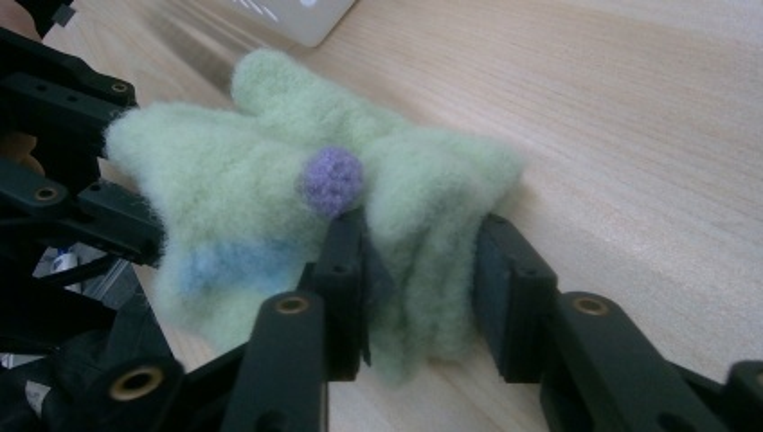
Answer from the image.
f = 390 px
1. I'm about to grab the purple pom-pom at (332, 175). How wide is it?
1.4 centimeters
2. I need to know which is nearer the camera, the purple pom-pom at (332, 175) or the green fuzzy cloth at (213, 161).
the purple pom-pom
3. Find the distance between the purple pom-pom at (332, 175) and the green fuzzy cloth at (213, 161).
4.4 centimeters
